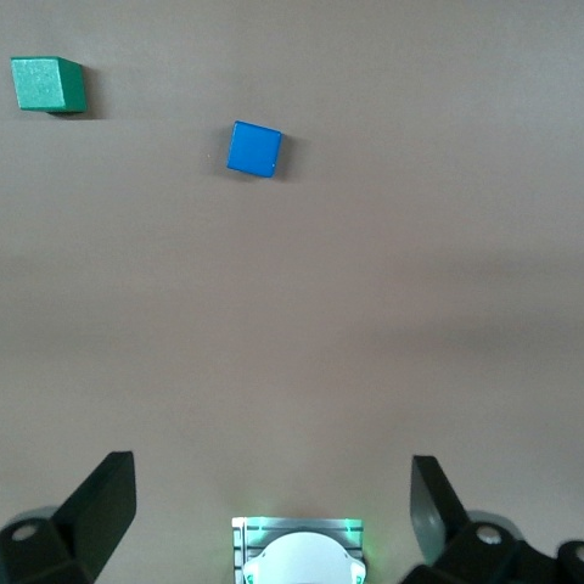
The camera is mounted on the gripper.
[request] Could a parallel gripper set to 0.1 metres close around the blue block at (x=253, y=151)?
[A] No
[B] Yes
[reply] [B]
